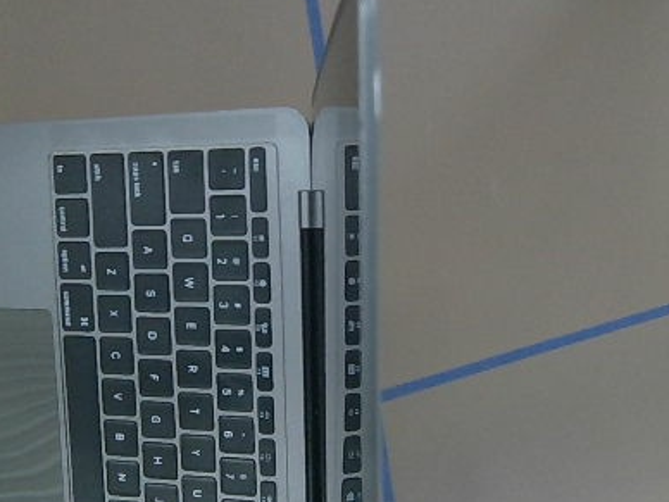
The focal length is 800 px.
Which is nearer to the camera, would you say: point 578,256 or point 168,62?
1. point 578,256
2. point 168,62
2
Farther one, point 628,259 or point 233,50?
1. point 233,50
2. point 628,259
2
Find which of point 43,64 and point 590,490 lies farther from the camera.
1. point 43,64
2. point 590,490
2
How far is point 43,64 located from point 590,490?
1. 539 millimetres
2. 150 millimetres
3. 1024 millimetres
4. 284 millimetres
1
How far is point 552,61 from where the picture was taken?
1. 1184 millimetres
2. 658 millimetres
2
